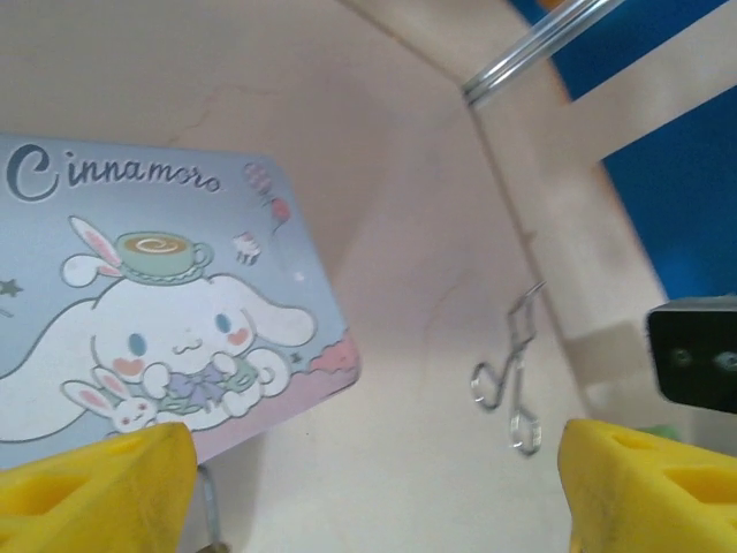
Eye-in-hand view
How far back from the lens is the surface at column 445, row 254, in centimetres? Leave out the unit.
49.2
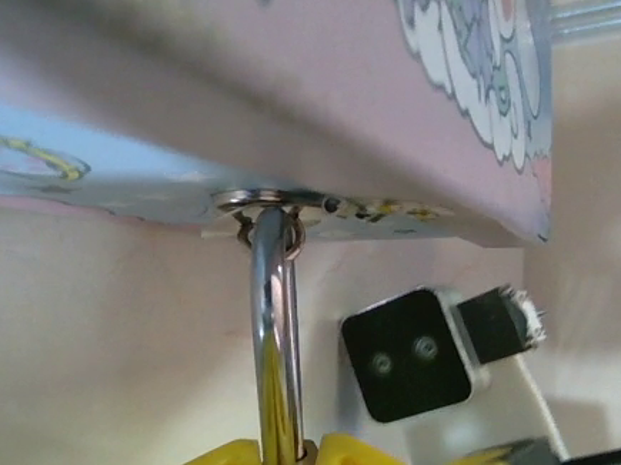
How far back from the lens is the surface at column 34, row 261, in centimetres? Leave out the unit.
9.9
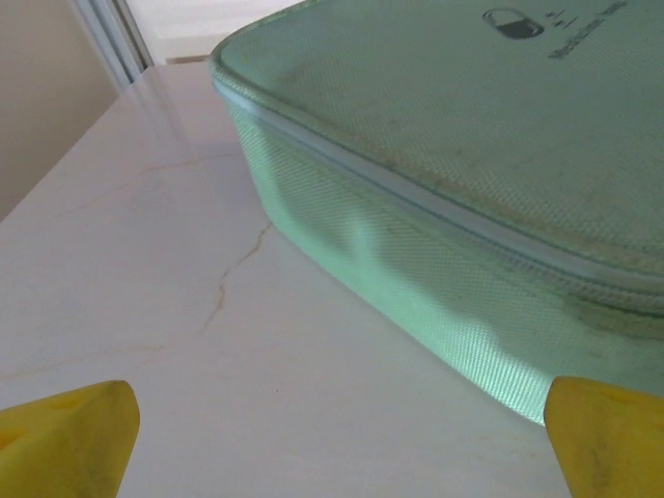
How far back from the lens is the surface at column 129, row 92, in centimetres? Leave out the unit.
41.0
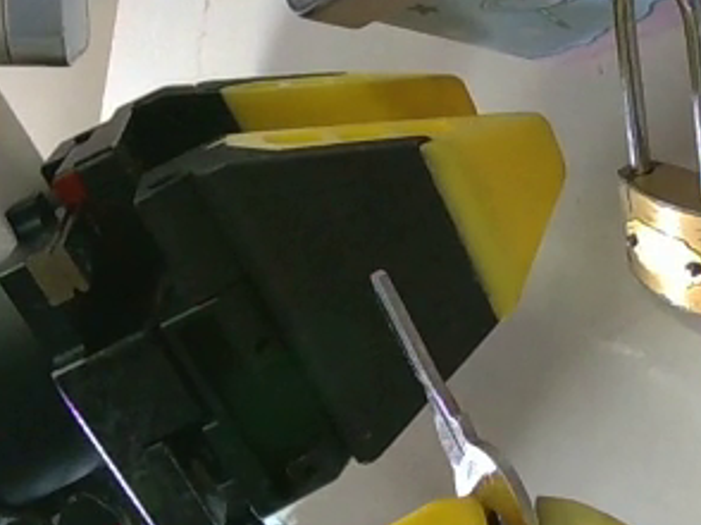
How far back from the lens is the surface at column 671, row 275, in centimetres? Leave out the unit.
19.0
